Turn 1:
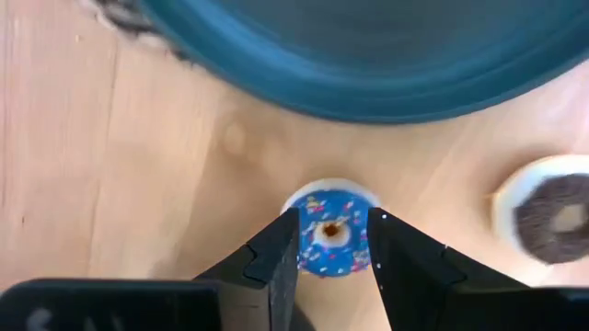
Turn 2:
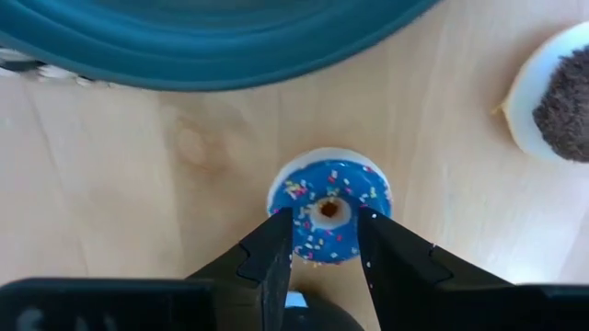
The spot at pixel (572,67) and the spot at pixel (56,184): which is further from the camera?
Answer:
The spot at pixel (56,184)
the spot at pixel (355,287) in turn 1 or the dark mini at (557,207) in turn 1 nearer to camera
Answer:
The dark mini at (557,207) in turn 1
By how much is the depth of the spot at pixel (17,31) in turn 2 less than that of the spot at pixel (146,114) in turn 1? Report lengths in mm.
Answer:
63 millimetres
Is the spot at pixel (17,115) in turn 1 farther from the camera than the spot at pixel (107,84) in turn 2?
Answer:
Yes
